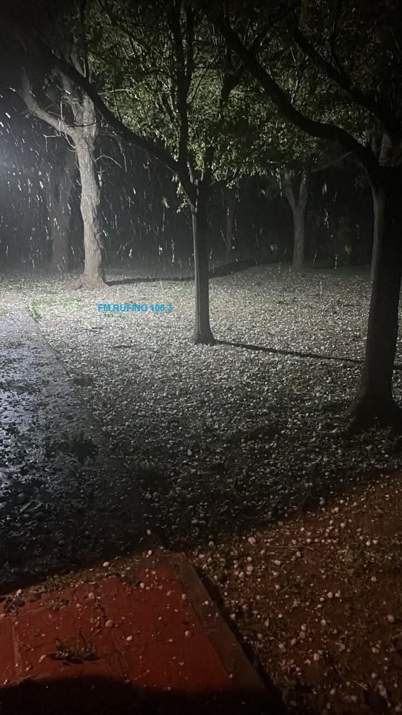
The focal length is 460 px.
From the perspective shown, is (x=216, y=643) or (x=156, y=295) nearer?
(x=216, y=643)

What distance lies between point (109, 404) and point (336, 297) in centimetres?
1034

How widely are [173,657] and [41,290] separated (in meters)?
16.0

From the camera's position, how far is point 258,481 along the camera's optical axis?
4.58m

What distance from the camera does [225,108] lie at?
23.5ft

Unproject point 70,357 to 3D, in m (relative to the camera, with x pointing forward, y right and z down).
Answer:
(8.80, -2.49, -0.01)

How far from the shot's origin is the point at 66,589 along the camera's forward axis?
3.27 m

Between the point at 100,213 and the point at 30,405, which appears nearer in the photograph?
the point at 30,405

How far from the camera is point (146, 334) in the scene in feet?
33.9

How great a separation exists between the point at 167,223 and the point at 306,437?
2545cm

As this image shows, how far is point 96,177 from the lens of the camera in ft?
55.6

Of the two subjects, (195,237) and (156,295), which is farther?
(156,295)

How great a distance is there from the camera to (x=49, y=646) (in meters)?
2.79

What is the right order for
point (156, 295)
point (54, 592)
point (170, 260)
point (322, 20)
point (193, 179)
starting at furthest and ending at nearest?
1. point (170, 260)
2. point (156, 295)
3. point (193, 179)
4. point (322, 20)
5. point (54, 592)

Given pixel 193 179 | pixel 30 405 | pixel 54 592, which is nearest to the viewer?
pixel 54 592

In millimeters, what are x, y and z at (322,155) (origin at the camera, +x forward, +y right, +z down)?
(16172, 4263, -7105)

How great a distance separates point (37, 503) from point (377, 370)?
13.1 feet

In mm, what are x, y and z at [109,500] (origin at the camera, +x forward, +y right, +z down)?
(4324, -862, 1344)

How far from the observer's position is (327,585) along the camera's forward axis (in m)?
3.27

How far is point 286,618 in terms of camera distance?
3008 millimetres

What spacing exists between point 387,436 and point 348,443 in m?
0.47

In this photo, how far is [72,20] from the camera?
664 cm

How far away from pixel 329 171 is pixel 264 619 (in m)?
22.3
